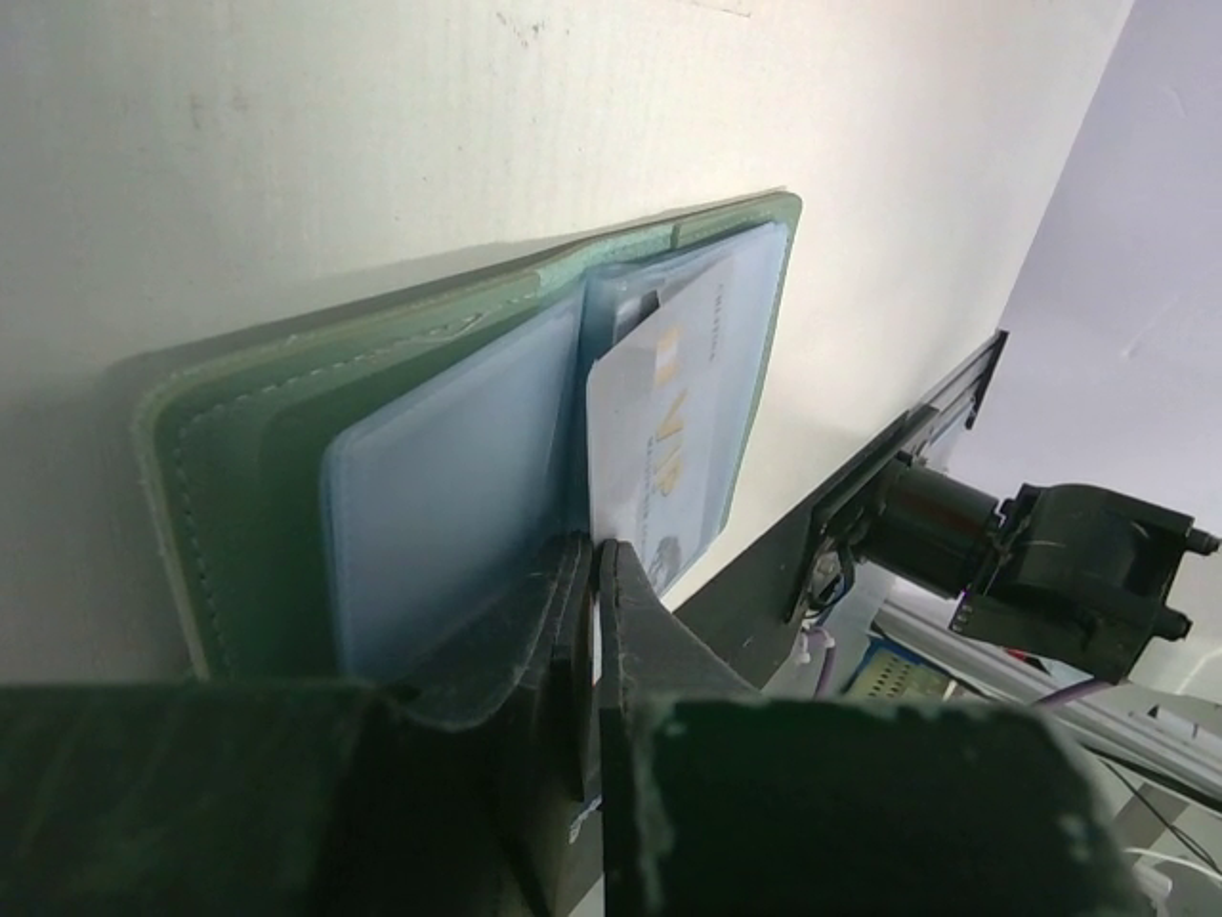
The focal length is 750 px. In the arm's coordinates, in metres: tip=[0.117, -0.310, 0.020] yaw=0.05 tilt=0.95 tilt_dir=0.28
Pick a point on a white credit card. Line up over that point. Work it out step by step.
White credit card: pixel (669, 430)
Where the gripper would land: (550, 521)
Gap right in the picture ≈ 0.024 m
Gap up in the picture ≈ 0.015 m
Picture right, in the arm's axes = (cos(yaw), sin(yaw)) = (cos(0.05), sin(0.05)) = (0.999, 0.050)
Picture up, in the arm's axes = (-sin(yaw), cos(yaw)) = (-0.050, 0.999)
Move = gap right · picture right + gap up · picture up = 0.024 · (0.999, 0.050) + 0.015 · (-0.050, 0.999) = (0.023, 0.016) m
Goal = tip + move = (0.117, -0.310) + (0.023, 0.016) = (0.140, -0.294) m
Length of the move = √(0.023² + 0.016²) = 0.028 m
Lined up before the move (within 0.02 m)? 0.028 ≥ 0.02, so no
